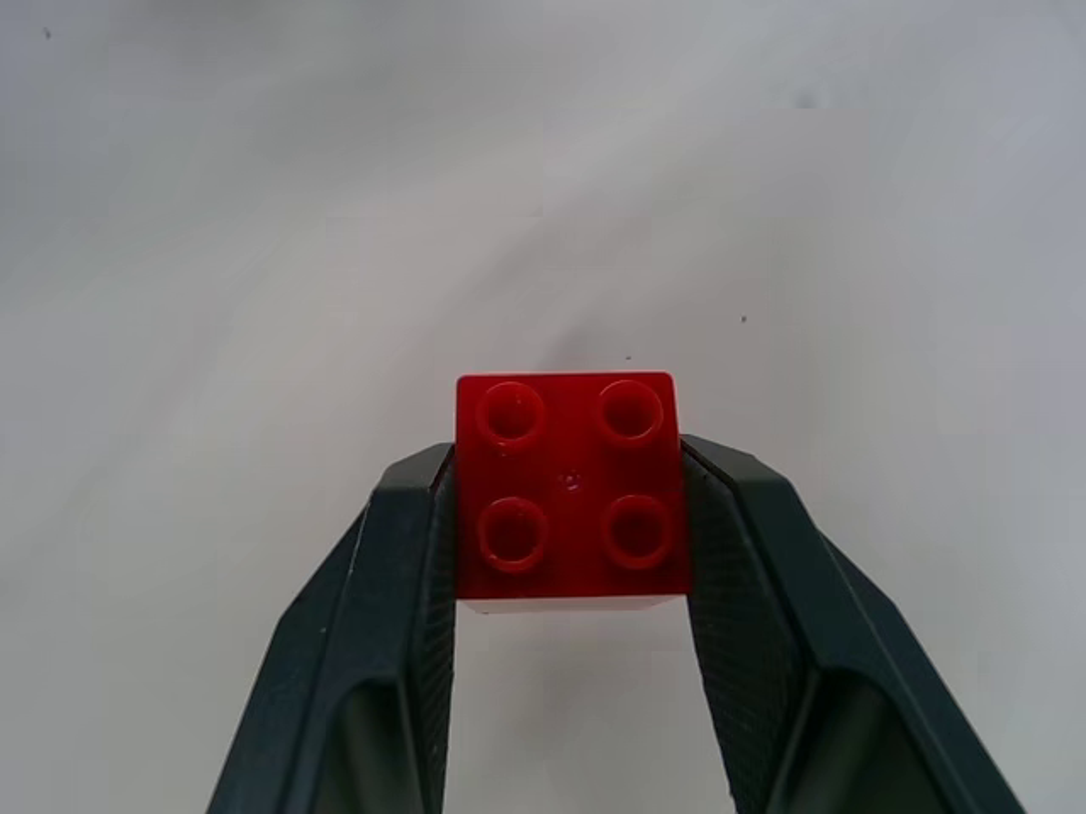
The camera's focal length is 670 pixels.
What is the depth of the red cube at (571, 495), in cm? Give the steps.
Actual span: about 2.9 cm
Opposite edges: (570, 373), (573, 595)
Span in the image = sqrt((573 - 570)^2 + (595 - 373)^2) = 222 px
Depth = focal length * actual span / span in the image = 670 * 2.9 / 222 = 8.8 cm
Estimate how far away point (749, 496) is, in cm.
7.3
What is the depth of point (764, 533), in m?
0.07
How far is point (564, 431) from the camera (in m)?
0.09
